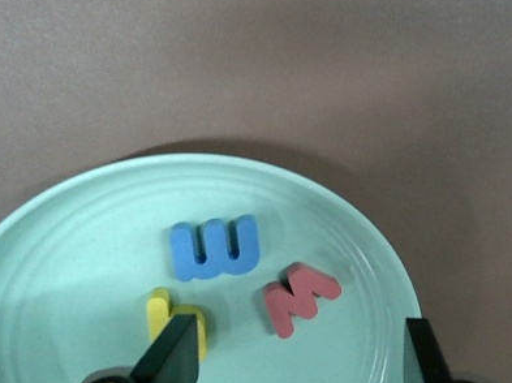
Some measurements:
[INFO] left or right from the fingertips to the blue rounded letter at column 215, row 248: left
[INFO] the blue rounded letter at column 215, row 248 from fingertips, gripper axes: left by 3.9 cm / up by 2.2 cm / forward by 5.1 cm
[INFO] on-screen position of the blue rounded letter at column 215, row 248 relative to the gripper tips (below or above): above
